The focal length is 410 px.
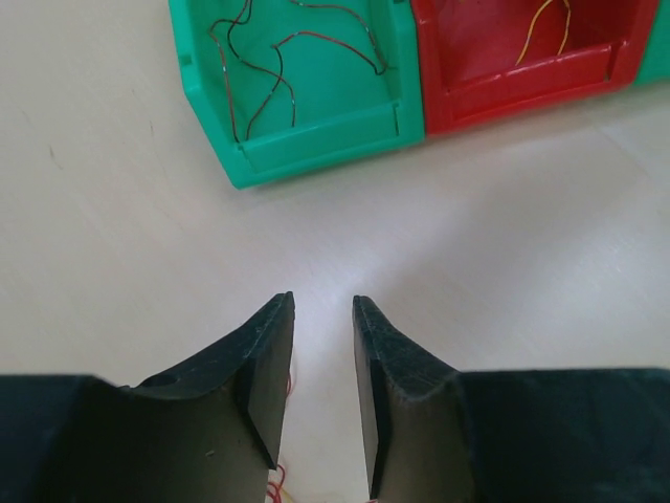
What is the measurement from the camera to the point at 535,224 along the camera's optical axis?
26.0 cm

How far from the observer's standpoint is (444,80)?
0.752ft

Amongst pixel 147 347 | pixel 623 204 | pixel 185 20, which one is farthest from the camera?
pixel 147 347

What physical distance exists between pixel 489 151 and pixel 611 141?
0.250 feet

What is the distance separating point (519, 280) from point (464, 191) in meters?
0.067

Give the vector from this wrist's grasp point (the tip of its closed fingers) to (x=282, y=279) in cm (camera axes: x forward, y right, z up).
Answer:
(12.6, -3.2, 0.2)

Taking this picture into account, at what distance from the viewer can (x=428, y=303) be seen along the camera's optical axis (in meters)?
0.263

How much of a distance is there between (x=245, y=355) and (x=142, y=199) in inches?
9.60

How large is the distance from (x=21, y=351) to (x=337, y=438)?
236mm

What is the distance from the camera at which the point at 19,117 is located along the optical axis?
309mm

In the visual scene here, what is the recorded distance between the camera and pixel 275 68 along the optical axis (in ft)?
0.938

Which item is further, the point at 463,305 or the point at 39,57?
the point at 39,57

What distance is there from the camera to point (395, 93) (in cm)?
24.5

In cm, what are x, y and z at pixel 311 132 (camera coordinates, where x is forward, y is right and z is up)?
(23.5, -1.5, 7.2)

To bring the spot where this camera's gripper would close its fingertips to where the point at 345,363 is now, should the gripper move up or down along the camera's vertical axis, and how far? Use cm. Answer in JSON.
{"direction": "down", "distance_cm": 5.2}

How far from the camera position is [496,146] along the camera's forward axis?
266 mm

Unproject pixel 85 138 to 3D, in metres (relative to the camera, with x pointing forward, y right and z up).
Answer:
(0.301, -0.187, 0.088)

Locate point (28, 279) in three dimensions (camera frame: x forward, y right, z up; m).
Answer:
(0.297, -0.227, -0.016)

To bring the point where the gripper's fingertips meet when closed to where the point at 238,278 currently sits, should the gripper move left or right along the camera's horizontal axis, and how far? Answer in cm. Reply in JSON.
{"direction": "left", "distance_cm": 6.2}

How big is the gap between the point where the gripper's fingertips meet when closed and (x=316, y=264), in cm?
12.5

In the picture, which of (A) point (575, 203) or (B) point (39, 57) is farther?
(B) point (39, 57)

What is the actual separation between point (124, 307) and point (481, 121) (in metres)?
0.266

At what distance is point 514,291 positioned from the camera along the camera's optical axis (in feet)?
0.846

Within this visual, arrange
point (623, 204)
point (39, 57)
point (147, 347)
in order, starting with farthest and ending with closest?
point (39, 57) > point (147, 347) > point (623, 204)

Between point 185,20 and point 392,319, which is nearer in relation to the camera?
point 185,20

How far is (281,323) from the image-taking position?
4.60 inches

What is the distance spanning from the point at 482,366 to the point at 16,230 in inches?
13.57
